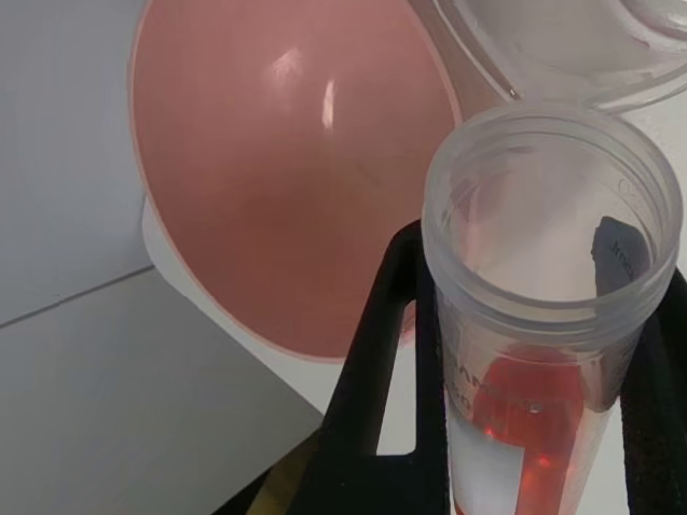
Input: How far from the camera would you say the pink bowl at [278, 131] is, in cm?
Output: The pink bowl at [278, 131] sits about 31.1 centimetres away.
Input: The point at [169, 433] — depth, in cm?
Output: It's about 61.4 centimetres away.
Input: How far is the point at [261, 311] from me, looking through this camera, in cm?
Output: Its depth is about 28.7 centimetres.
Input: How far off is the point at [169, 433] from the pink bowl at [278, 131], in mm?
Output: Straight line: 382 millimetres.
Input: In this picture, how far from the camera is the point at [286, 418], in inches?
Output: It's roughly 32.2 inches from the lens.
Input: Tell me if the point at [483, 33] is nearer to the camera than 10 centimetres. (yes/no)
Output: No.
